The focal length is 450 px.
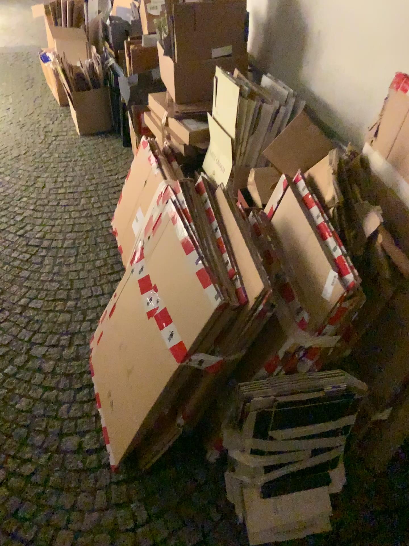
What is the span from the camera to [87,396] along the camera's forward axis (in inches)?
73.9

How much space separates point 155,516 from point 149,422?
31 cm

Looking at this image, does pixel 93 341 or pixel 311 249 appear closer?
pixel 311 249

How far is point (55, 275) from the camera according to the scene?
239cm

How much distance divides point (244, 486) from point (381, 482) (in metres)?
0.52

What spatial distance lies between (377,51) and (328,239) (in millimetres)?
759

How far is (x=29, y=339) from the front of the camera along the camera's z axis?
2080 mm

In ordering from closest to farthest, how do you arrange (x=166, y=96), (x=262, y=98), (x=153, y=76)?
1. (x=262, y=98)
2. (x=166, y=96)
3. (x=153, y=76)

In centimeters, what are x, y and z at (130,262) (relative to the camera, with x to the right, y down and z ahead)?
(-32, -2, 198)

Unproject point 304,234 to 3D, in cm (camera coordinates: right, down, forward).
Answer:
(31, -10, 140)

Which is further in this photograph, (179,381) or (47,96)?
(47,96)

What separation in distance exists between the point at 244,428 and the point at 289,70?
1.67m

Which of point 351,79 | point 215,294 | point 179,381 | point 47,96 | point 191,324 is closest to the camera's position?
point 215,294

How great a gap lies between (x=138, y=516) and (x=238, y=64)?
202 centimetres

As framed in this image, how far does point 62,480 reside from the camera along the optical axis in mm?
1625

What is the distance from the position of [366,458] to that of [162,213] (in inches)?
45.5

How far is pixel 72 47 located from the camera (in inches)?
150

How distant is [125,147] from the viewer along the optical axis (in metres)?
3.49

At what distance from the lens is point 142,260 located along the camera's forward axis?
1.65 meters

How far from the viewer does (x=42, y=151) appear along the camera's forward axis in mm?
3402

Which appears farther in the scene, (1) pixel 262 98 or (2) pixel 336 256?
(1) pixel 262 98

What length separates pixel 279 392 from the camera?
133 cm

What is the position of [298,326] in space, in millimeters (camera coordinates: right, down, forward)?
(273, 170, 1304)
